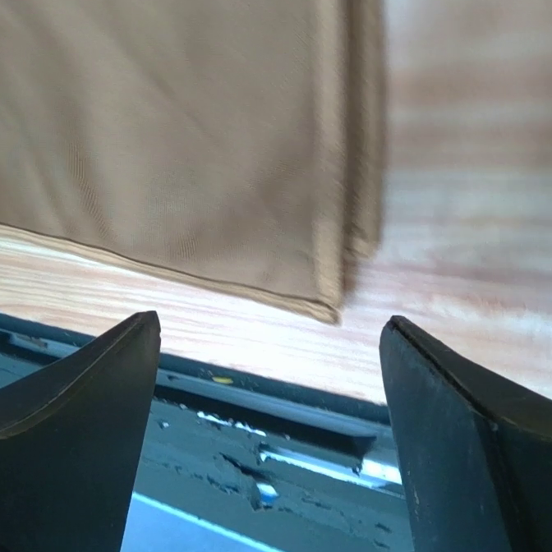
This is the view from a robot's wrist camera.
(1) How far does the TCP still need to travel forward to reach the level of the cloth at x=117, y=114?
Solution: Counting only the direction the gripper points, the cloth at x=117, y=114 is ahead of the jaw tips by 7.2 cm.
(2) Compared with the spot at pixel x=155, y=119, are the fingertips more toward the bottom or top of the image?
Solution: The fingertips are closer to the bottom edge than the spot at pixel x=155, y=119.
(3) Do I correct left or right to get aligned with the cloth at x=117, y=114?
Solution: From the hand's current position, the cloth at x=117, y=114 is to the left.
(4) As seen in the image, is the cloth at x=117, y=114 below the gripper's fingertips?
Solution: No.
